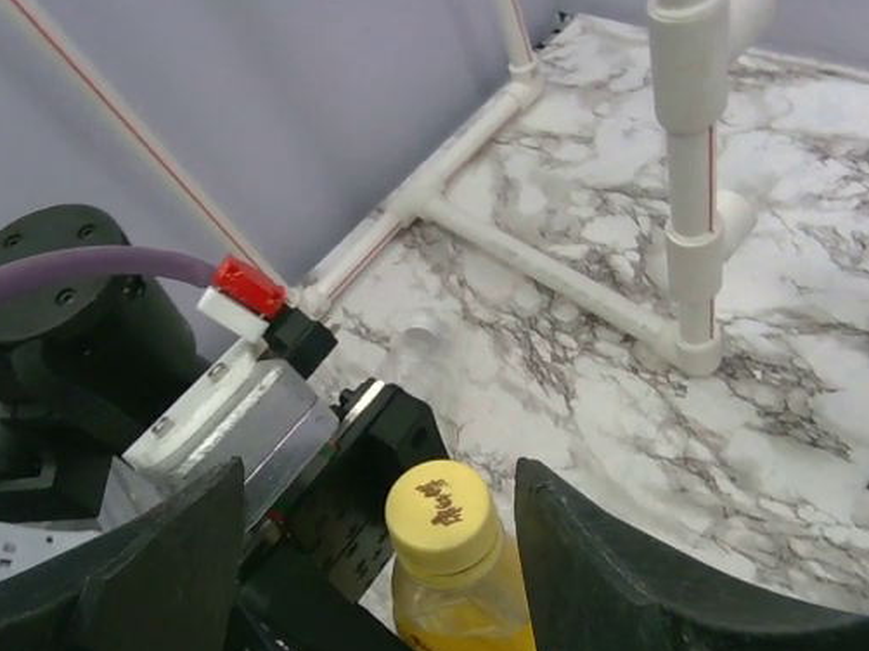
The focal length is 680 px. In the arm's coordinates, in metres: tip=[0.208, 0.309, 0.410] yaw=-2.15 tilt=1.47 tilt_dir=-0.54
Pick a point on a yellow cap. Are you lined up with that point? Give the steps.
Yellow cap: pixel (442, 516)
Where the gripper would land if lowered straight down: (433, 532)
Offset right in the image ≈ 0.002 m
Offset up in the image ≈ 0.005 m
Image right, in the arm's axes = (cos(yaw), sin(yaw)) = (cos(-2.15), sin(-2.15)) = (-0.547, -0.837)
Image up, in the arm's axes = (-sin(yaw), cos(yaw)) = (0.837, -0.547)
Move = offset right * image right + offset up * image up = 0.002 * (-0.547, -0.837) + 0.005 * (0.837, -0.547) = (0.003, -0.004) m
Target = tip + move = (0.208, 0.309) + (0.003, -0.004) = (0.211, 0.305) m
Length of the move = sqrt(0.003^2 + (-0.004)^2) = 0.005 m
Lined up (within 0.02 m)? 0.005 < 0.02, so yes
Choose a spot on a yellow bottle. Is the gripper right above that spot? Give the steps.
Yellow bottle: pixel (461, 612)
Where the gripper would land if lowered straight down: (433, 532)
Offset right in the image ≈ -0.005 m (as if seen from straight overhead; perspective puts the point's pixel right of the landing spot)
Offset up in the image ≈ -0.010 m
Image right, in the arm's axes = (cos(yaw), sin(yaw)) = (cos(-2.15), sin(-2.15)) = (-0.547, -0.837)
Image up, in the arm's axes = (-sin(yaw), cos(yaw)) = (0.837, -0.547)
Move = offset right * image right + offset up * image up = -0.005 * (-0.547, -0.837) + (-0.010) * (0.837, -0.547) = (-0.006, 0.010) m
Target = tip + move = (0.208, 0.309) + (-0.006, 0.010) = (0.202, 0.319) m
Length of the move = sqrt((-0.006)^2 + 0.010^2) = 0.012 m
Lined up (within 0.02 m)? 0.012 < 0.02, so yes
